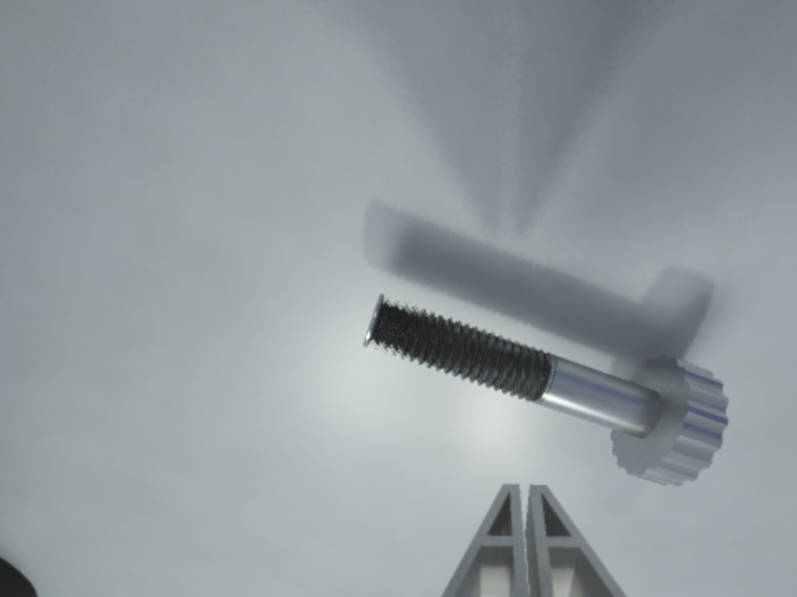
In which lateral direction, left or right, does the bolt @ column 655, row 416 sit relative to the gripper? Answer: Right
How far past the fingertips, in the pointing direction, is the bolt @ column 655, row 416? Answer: 3.5 centimeters
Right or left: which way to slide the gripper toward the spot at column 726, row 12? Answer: Right
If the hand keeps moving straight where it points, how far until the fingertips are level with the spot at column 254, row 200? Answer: 6.0 centimeters
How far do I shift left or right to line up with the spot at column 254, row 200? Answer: 7.3 centimeters left
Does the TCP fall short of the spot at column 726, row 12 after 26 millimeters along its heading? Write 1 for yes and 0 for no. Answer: 1
